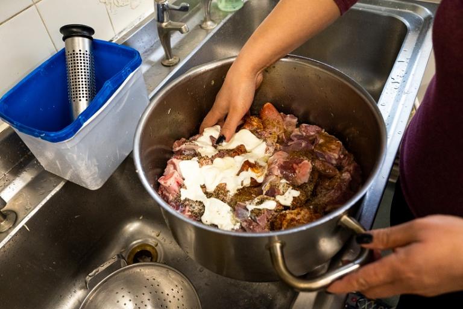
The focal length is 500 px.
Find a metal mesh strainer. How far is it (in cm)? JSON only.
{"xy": [79, 66], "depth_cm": 84.7}
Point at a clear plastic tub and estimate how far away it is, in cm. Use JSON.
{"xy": [96, 138], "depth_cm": 82.9}
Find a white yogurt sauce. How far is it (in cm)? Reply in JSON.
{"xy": [222, 174], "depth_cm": 83.8}
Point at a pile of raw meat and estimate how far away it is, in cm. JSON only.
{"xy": [274, 177], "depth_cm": 80.9}
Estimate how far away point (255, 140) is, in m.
0.891
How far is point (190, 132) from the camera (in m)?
0.930
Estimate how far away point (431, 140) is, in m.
0.711
